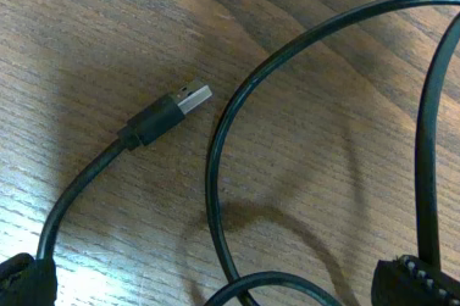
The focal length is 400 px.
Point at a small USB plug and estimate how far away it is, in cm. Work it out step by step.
Location: (154, 121)
Edges: (123, 143), (204, 85)
Span in pixels = sqrt((204 - 123)^2 + (143 - 85)^2) = 100 px
Physical span ≈ 3.7 cm
Distance = focal length * physical span / span in pixels = 400 * 3.7 / 100 = 14.8 cm
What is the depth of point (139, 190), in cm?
14.7
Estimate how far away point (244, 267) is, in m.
0.155
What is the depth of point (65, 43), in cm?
14.0
